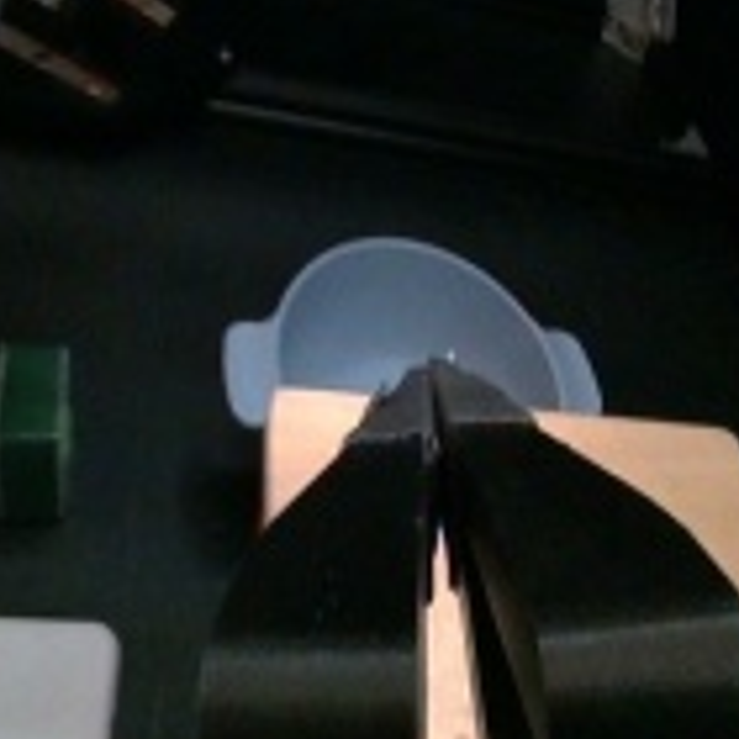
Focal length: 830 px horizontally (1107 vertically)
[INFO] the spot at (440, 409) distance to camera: 12.1 cm.
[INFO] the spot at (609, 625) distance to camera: 7.5 cm.
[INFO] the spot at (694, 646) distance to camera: 7.3 cm.
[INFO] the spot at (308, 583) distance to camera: 8.2 cm.
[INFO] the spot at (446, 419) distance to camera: 11.8 cm.
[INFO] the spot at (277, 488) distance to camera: 22.9 cm.
